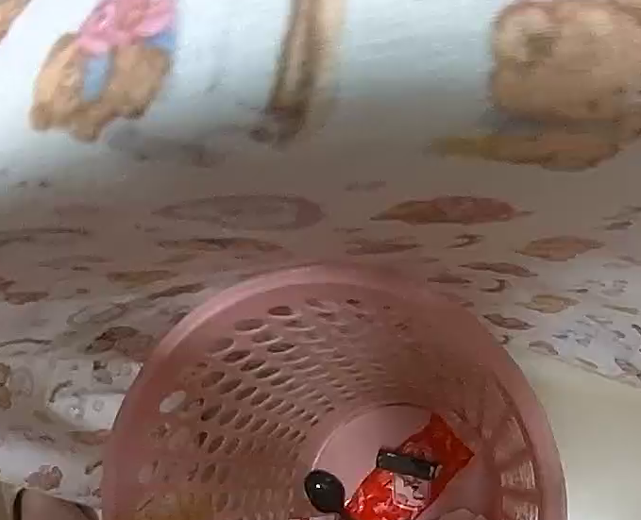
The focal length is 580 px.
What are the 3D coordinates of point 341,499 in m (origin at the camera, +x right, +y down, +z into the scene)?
(0.015, 0.189, 0.429)

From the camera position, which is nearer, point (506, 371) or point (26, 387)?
point (506, 371)

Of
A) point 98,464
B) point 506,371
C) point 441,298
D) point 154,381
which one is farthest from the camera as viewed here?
point 98,464

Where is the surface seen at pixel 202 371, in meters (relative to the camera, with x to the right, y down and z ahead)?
(-0.068, 0.061, 0.321)

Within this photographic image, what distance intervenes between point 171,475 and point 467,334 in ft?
0.65

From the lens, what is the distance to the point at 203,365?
321mm

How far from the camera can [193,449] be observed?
0.34m

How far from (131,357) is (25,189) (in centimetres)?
32.6

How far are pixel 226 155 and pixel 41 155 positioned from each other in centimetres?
2.7

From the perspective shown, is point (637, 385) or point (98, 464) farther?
point (98, 464)

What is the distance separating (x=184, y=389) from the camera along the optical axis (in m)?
0.32

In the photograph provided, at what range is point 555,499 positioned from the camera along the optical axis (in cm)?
20.7

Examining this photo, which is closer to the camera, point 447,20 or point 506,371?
point 447,20

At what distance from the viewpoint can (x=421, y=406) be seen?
433 millimetres

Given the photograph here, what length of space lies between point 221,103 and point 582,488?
0.42 m

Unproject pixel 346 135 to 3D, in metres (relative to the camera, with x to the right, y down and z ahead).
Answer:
(0.003, -0.015, 0.068)

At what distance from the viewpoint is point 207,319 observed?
0.965 ft

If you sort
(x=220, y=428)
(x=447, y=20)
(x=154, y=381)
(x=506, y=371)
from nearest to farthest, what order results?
(x=447, y=20)
(x=506, y=371)
(x=154, y=381)
(x=220, y=428)

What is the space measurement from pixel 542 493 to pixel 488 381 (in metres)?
0.06

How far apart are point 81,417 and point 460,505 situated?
316 mm

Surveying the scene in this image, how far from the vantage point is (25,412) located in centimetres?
39.9

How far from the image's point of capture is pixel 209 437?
1.149ft

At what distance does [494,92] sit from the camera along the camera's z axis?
0.06m
